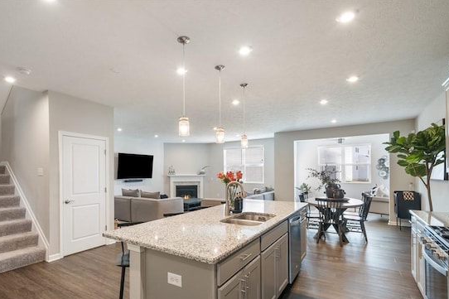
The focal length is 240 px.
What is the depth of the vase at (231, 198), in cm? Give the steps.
Edges: (233, 182), (231, 212)
Actual size ≈ 36.7 cm
Size in the image = √((233 − 231)² + (212 − 182)²) = 30 px
Distance = focal length × actual size ÷ size in the image = 240 × 36.7 ÷ 30 = 293.6 cm
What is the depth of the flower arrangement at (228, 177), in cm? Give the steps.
Edges: (217, 177), (242, 175)
Actual size ≈ 31.4 cm
Size in the image = √((242 − 217)² + (177 − 175)²) = 25 px
Distance = focal length × actual size ÷ size in the image = 240 × 31.4 ÷ 25 = 301.4 cm
